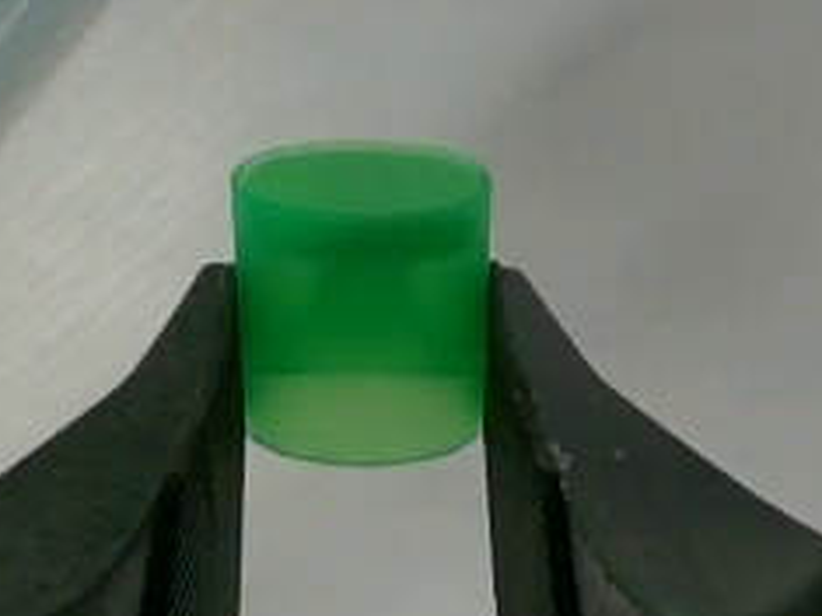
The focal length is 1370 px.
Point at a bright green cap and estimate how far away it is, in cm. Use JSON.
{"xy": [365, 239], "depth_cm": 12.8}
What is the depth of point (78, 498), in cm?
8.7
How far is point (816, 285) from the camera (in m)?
0.240
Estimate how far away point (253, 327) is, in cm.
13.5
